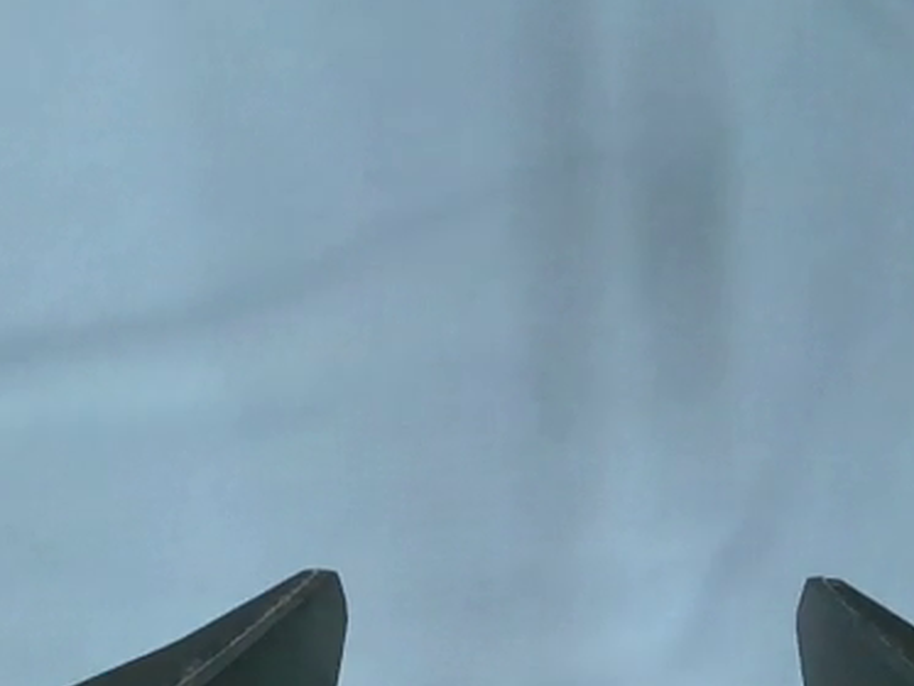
Relative to the jaws, the side-to-side position of the cloth at [581, 270] is 2 millimetres right.
The approach depth from the fingertips to the cloth at [581, 270] is about 134 millimetres.
